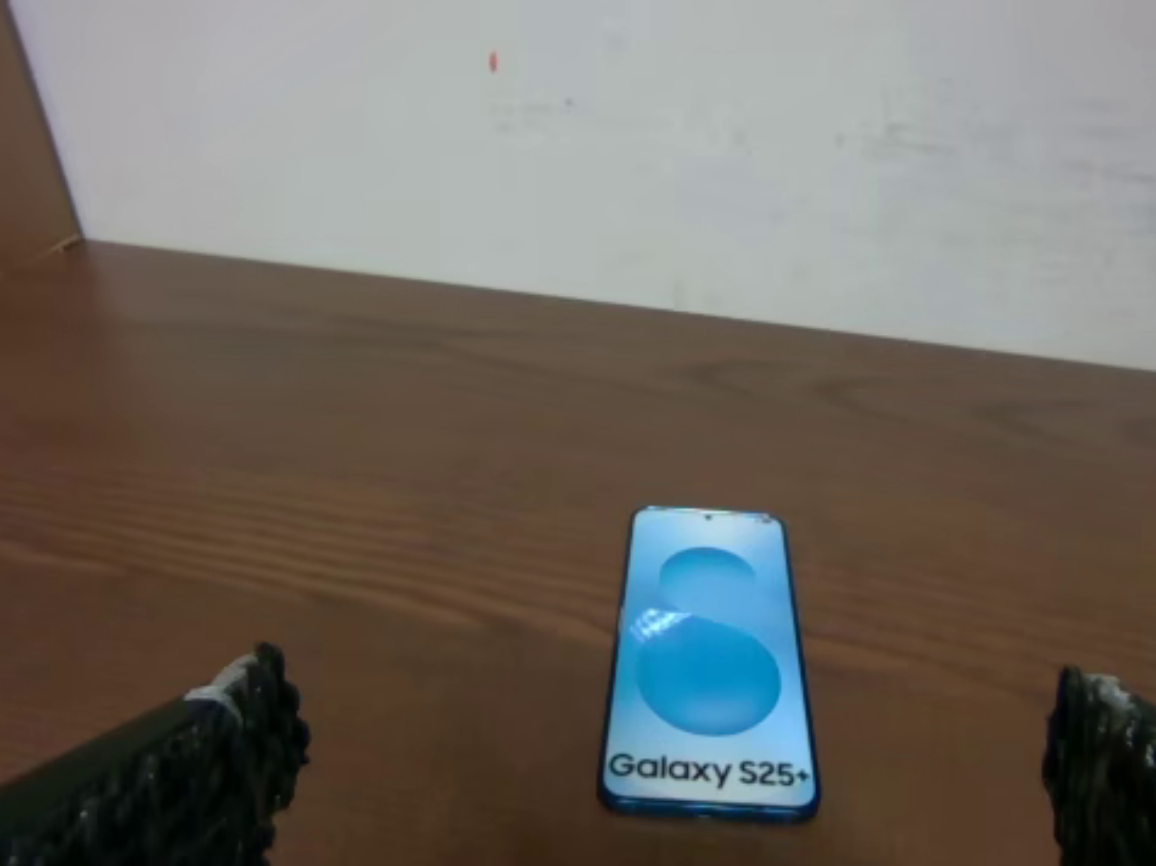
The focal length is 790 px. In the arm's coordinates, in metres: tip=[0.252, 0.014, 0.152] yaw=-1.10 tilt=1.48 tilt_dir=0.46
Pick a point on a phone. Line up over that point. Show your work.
Phone: at (709, 738)
Where the gripper would land: below the picture
Gap right in the picture ≈ 0.024 m
Gap up in the picture ≈ 0.120 m
Picture right, in the arm's axes = (cos(yaw), sin(yaw)) = (cos(-1.10), sin(-1.10)) = (0.454, -0.891)
Picture up, in the arm's axes = (-sin(yaw), cos(yaw)) = (0.891, 0.454)
Move = gap right · picture right + gap up · picture up = 0.024 · (0.454, -0.891) + 0.120 · (0.891, 0.454) = (0.118, 0.033) m
New position = tip + move = (0.252, 0.014) + (0.118, 0.033) = (0.370, 0.047) m
Distance to move = √(0.118² + 0.033²) = 0.123 m
Already lined up (within 0.02 m)? 0.123 ≥ 0.02, so no
